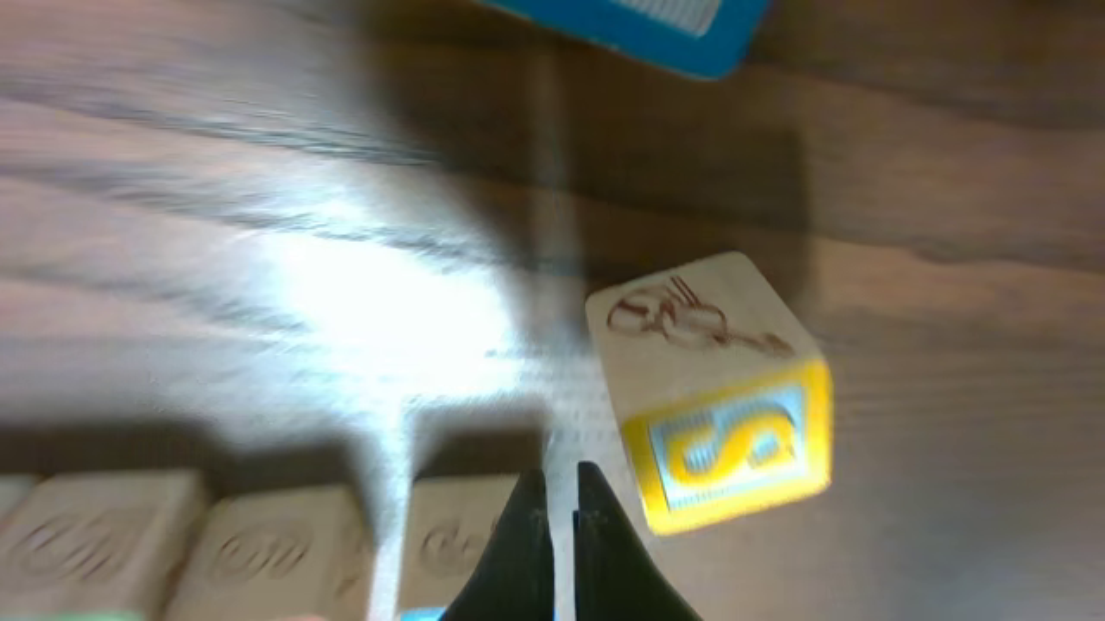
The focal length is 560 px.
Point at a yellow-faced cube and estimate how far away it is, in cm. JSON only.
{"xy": [715, 370], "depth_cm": 8.0}
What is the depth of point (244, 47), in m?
0.07
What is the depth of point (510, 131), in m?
0.08
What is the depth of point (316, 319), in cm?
9.8
